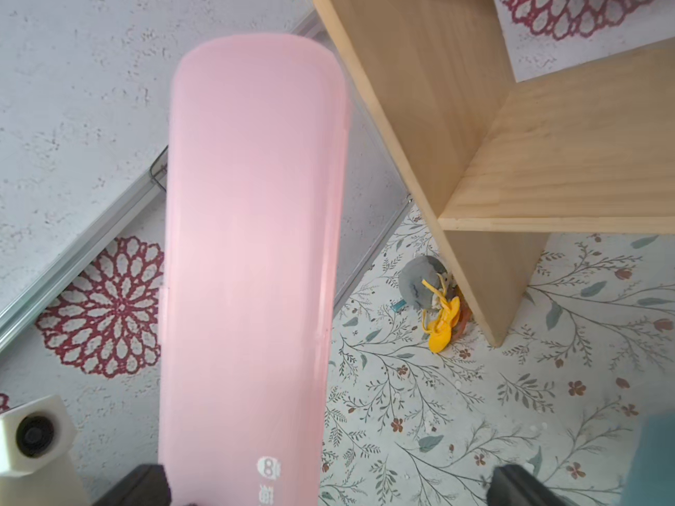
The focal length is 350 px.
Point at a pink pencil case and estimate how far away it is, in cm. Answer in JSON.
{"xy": [261, 101], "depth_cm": 13.6}
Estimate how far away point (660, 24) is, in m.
0.406
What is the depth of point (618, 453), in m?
0.322
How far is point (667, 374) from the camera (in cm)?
33.6
